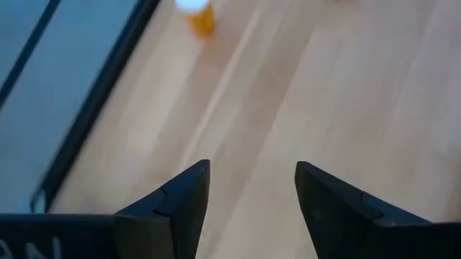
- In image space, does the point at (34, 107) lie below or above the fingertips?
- above
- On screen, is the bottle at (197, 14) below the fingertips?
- no
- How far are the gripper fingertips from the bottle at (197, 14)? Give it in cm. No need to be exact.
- about 26 cm
